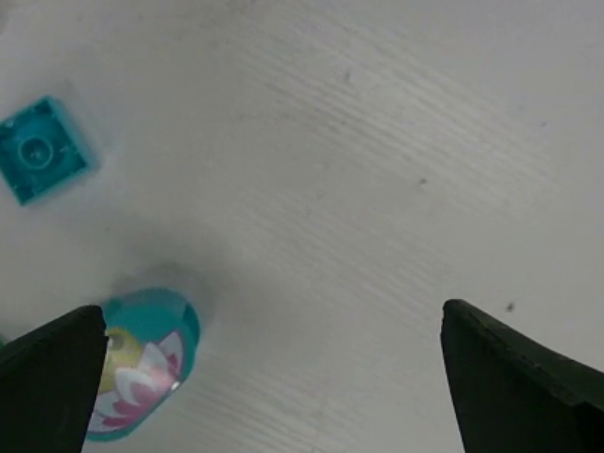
What is the depth value of the spot at pixel (120, 447), in inches? Digits only. -> 10.3
Estimate how far from the lens the spot at pixel (17, 86) is. I need it in inches. Digits only. -> 9.5
Along the viewing direction, how far away is the spot at pixel (316, 245), in inches? Digits only. -> 10.3
Work out how far the spot at pixel (502, 407) is from the camera's viewpoint. I need it in inches. Digits only. -> 4.1
Report the point-to-point distance between the spot at pixel (502, 407) and the spot at pixel (17, 86). I need it in inches. Digits only. -> 8.8
